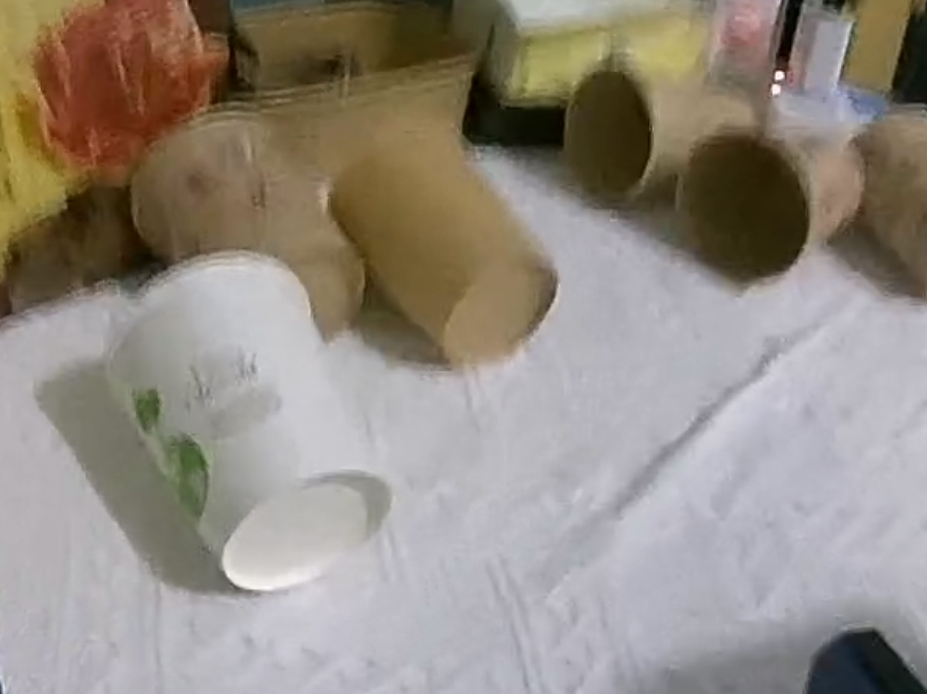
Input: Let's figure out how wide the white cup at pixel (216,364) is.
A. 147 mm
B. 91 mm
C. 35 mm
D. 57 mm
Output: D
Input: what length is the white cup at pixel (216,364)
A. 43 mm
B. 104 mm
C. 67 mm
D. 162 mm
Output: B
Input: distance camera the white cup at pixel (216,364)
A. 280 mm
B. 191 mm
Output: A
